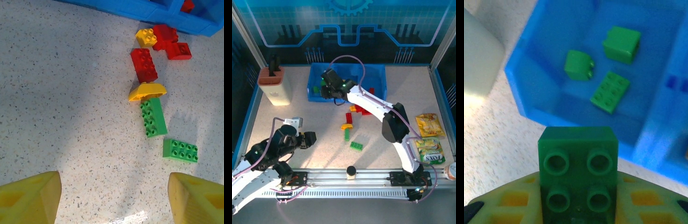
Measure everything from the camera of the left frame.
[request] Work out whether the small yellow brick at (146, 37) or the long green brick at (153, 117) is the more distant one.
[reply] The small yellow brick, by depth.
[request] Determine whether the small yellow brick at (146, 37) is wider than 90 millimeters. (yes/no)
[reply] no
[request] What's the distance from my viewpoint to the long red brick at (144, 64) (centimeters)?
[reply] Approximately 33.7 centimeters.
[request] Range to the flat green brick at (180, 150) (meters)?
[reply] About 0.322 meters from the camera.
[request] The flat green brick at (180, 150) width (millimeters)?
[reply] I'd say 31 millimeters.
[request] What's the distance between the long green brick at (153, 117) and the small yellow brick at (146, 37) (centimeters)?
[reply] Close to 16.8 centimeters.
